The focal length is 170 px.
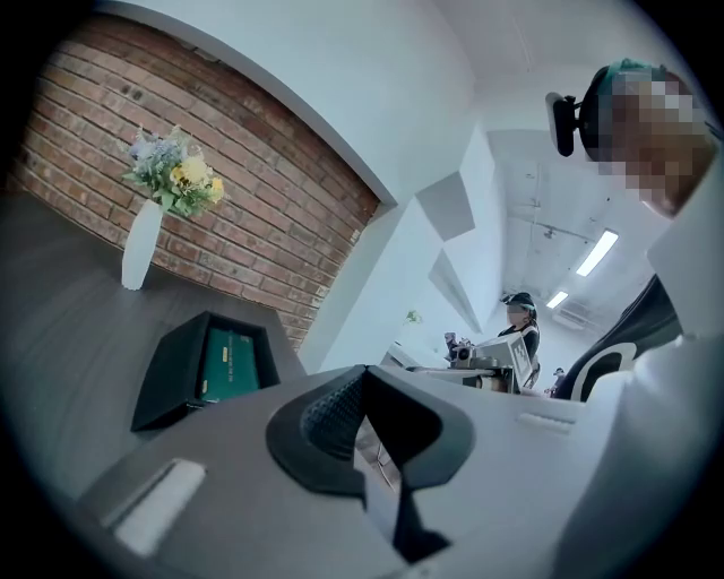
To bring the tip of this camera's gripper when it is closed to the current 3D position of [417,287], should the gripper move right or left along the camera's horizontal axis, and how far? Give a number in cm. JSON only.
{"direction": "right", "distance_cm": 28.8}

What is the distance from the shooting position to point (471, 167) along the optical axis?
1.996 ft

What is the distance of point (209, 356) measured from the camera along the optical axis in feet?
0.58

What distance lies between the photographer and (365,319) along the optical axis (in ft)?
2.42

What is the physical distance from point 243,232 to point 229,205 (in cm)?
10.2

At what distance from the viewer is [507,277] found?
11.446ft

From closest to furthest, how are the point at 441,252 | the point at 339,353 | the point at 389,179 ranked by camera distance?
the point at 389,179 < the point at 339,353 < the point at 441,252

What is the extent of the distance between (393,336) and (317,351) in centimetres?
42.4

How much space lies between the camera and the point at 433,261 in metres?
0.93

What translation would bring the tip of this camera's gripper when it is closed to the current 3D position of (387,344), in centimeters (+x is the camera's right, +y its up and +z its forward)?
(12.3, -27.2, 80.6)

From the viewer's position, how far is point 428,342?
184.2cm

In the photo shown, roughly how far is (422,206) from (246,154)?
72.3 centimetres

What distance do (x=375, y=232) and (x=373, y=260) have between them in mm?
147

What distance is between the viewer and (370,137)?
1.659 feet

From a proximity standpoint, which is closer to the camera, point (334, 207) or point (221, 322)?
point (221, 322)

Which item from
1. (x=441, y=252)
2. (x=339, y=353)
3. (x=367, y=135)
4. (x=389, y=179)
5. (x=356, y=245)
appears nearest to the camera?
(x=367, y=135)

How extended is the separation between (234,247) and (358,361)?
28.46 inches

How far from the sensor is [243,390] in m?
0.17

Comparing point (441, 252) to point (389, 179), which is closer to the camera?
point (389, 179)

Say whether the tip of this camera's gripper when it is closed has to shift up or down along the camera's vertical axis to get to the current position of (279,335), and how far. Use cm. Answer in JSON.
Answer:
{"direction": "down", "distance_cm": 10.5}

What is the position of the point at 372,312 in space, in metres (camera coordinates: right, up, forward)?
(0.039, -0.119, 0.751)

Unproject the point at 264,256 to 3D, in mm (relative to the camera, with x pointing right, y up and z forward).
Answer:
(-362, 108, 565)

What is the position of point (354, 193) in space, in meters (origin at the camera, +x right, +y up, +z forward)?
(-0.041, 0.405, 0.699)

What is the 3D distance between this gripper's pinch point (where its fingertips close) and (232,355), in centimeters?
23.3

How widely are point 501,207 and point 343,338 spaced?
251.8cm

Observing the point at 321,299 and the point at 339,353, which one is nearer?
the point at 339,353

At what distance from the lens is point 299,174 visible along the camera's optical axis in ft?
1.75
